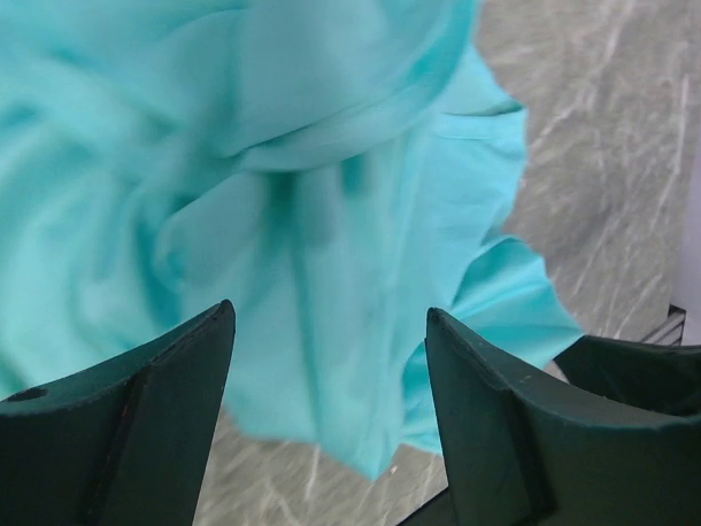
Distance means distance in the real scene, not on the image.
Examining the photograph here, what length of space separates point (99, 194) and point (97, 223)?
13 mm

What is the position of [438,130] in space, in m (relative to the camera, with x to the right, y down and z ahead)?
(0.057, -0.086, 0.290)

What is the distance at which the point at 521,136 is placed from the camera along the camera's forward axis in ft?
1.046

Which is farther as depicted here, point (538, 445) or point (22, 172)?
point (22, 172)

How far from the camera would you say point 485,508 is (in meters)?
0.086

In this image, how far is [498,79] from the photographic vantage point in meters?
0.304

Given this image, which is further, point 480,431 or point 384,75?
point 384,75

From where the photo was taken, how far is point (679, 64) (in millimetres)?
405

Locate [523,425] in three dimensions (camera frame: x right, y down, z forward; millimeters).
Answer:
(26, 25, 68)

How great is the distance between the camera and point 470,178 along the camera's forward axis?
0.312 metres

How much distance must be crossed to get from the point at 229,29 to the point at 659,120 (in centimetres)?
41.1

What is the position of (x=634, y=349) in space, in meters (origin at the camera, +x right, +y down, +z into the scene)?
(0.167, 0.051, 0.263)

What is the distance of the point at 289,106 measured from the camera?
0.592 ft

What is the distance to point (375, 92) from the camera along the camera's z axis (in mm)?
187

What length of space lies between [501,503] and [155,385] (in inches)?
2.72

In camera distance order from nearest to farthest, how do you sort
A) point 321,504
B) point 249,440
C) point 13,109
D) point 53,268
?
point 13,109
point 53,268
point 249,440
point 321,504

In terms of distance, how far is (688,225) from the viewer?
0.520 metres

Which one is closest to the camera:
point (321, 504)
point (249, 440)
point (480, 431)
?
point (480, 431)

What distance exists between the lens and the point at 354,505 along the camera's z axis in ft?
1.244

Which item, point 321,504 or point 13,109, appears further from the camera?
point 321,504

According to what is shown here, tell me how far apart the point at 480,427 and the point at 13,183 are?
0.207 m

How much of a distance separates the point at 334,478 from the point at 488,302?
18.5 centimetres
